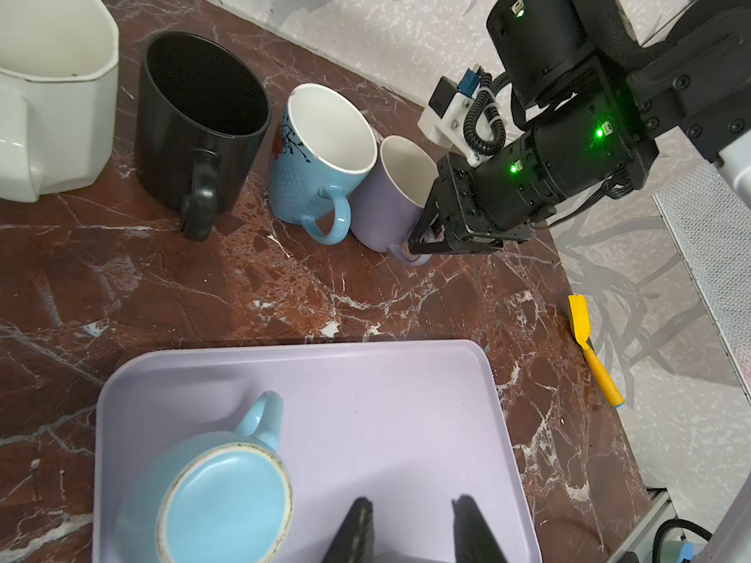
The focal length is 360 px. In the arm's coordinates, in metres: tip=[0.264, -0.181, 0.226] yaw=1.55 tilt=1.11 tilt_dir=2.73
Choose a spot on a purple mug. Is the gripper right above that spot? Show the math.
Purple mug: at (389, 196)
Going straight down, the gripper lands at: (270, 525)
Error right in the image ≈ 0.071 m
Error up in the image ≈ 0.261 m
Image right, in the arm's axes = (cos(yaw), sin(yaw)) = (cos(1.55), sin(1.55)) = (0.021, 1.000)
Image up, in the arm's axes = (-sin(yaw), cos(yaw)) = (-1.000, 0.021)
Move = error right × image right + error up × image up = 0.071 × (0.021, 1.000) + 0.261 × (-1.000, 0.021) = (-0.260, 0.076) m
New position = tip + move = (0.264, -0.181) + (-0.260, 0.076) = (0.004, -0.105) m
Length of the move = √((-0.260)² + 0.076²) = 0.271 m
Lined up (within 0.02 m)? 0.271 ≥ 0.02, so no
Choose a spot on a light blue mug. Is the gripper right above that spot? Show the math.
Light blue mug: at (207, 505)
Going straight down, the gripper lands at: (270, 525)
Error right in the image ≈ -0.029 m
Error up in the image ≈ 0.007 m
Image right, in the arm's axes = (cos(yaw), sin(yaw)) = (cos(1.55), sin(1.55)) = (0.021, 1.000)
Image up, in the arm's axes = (-sin(yaw), cos(yaw)) = (-1.000, 0.021)
Move = error right × image right + error up × image up = -0.029 × (0.021, 1.000) + 0.007 × (-1.000, 0.021) = (-0.008, -0.029) m
New position = tip + move = (0.264, -0.181) + (-0.008, -0.029) = (0.256, -0.210) m
Length of the move = √((-0.008)² + (-0.029)²) = 0.030 m
Lined up (within 0.02 m)? 0.030 ≥ 0.02, so no
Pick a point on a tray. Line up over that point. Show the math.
Tray: at (393, 417)
Going straight down, the gripper lands at: (270, 525)
Error right in the image ≈ 0.138 m
Error up in the image ≈ 0.089 m
Image right, in the arm's axes = (cos(yaw), sin(yaw)) = (cos(1.55), sin(1.55)) = (0.021, 1.000)
Image up, in the arm's axes = (-sin(yaw), cos(yaw)) = (-1.000, 0.021)
Move = error right × image right + error up × image up = 0.138 × (0.021, 1.000) + 0.089 × (-1.000, 0.021) = (-0.086, 0.140) m
New position = tip + move = (0.264, -0.181) + (-0.086, 0.140) = (0.178, -0.041) m
Length of the move = √((-0.086)² + 0.140²) = 0.164 m
Lined up already (within 0.02 m)? 0.164 ≥ 0.02, so no
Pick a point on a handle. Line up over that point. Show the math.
Handle: at (3, 117)
Going straight down, the gripper lands at: (270, 525)
Error right in the image ≈ -0.152 m
Error up in the image ≈ 0.155 m
Image right, in the arm's axes = (cos(yaw), sin(yaw)) = (cos(1.55), sin(1.55)) = (0.021, 1.000)
Image up, in the arm's axes = (-sin(yaw), cos(yaw)) = (-1.000, 0.021)
Move = error right × image right + error up × image up = -0.152 × (0.021, 1.000) + 0.155 × (-1.000, 0.021) = (-0.158, -0.149) m
New position = tip + move = (0.264, -0.181) + (-0.158, -0.149) = (0.106, -0.330) m
Length of the move = √((-0.158)² + (-0.149)²) = 0.217 m
Lined up already (within 0.02 m)? 0.217 ≥ 0.02, so no
